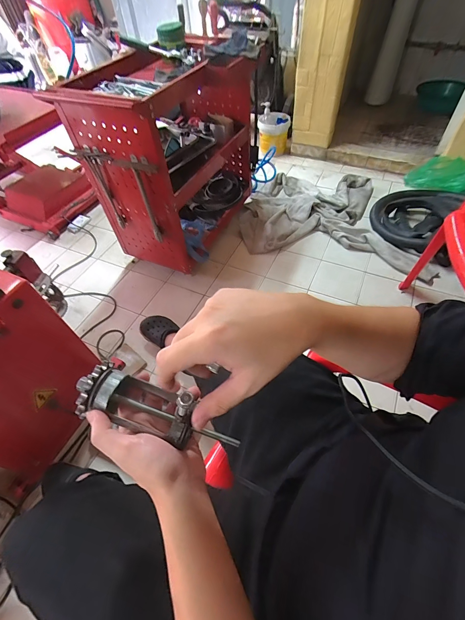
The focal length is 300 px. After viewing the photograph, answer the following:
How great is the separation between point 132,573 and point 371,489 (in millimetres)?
270

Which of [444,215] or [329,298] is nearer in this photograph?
[329,298]

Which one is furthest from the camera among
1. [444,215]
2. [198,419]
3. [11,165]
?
[11,165]

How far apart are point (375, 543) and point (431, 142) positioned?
256.5cm

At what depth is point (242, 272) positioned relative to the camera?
1402 mm

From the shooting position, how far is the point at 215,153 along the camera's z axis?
144.3 centimetres

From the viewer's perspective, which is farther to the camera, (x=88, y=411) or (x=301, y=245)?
(x=301, y=245)

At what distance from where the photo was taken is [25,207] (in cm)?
166.7

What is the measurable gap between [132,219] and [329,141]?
161.2 centimetres

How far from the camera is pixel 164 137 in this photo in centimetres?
139.1

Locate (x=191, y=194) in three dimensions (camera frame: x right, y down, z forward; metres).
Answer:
(-0.218, -0.618, 1.588)

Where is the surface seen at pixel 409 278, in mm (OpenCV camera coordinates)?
(743, -132, 1247)

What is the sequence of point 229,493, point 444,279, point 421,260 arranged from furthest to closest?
1. point 444,279
2. point 421,260
3. point 229,493

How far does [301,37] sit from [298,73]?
37.4cm

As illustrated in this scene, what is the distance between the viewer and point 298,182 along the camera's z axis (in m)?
1.851

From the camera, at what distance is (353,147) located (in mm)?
2094

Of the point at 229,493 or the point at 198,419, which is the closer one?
the point at 198,419

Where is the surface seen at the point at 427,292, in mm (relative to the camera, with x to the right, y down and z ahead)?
(843, -76, 1286)

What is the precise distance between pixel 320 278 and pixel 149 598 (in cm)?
123.9

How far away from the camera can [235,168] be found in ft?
5.345

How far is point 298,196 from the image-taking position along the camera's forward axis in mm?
1681

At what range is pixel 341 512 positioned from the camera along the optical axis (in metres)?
0.272

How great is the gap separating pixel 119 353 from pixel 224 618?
3.406 ft
